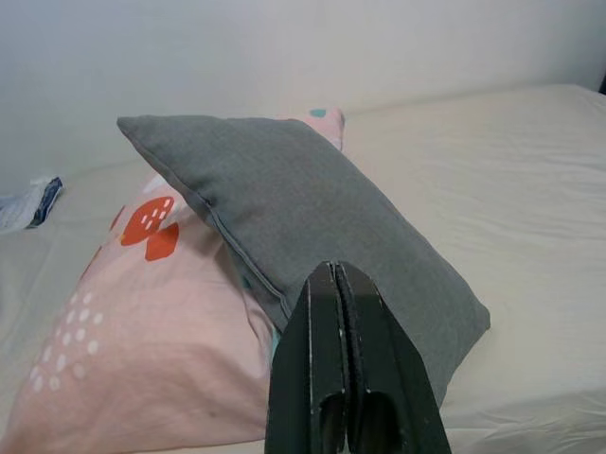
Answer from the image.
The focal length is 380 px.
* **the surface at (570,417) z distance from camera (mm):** 411
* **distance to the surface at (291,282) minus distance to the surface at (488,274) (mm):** -228
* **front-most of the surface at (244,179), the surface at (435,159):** surface at (244,179)
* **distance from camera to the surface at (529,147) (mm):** 819
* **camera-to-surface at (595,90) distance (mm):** 1106
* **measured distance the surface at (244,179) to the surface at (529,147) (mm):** 734
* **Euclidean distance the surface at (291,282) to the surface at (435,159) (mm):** 607
